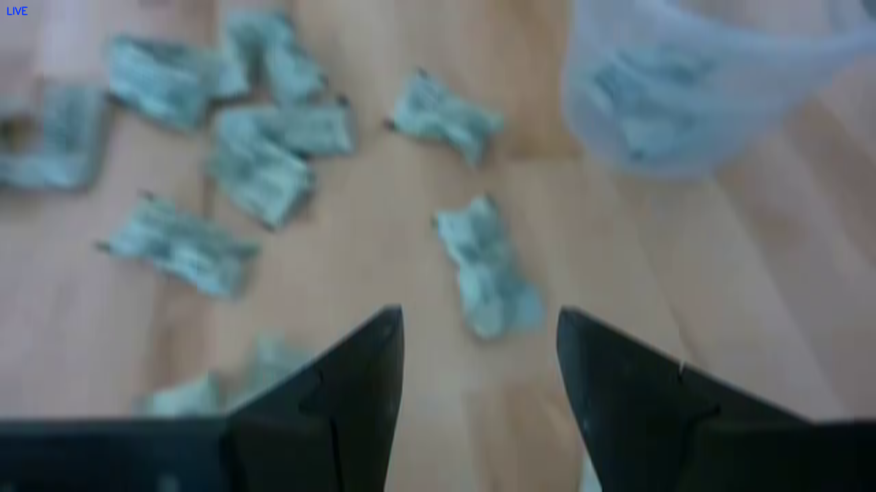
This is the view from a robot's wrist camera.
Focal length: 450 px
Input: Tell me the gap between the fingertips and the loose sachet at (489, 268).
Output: approximately 0.061 m
